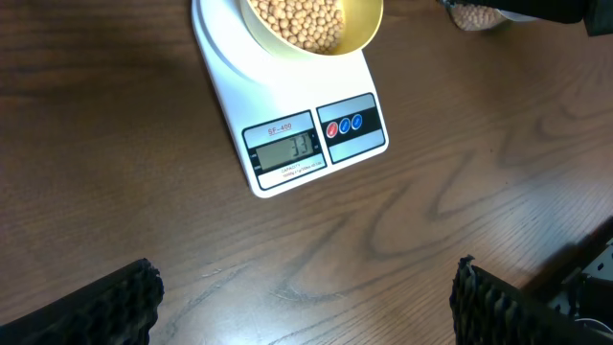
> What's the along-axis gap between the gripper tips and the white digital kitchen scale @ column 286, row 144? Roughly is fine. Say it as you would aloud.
Nineteen centimetres
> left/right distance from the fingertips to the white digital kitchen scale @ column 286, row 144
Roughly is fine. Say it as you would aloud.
Two centimetres to the left
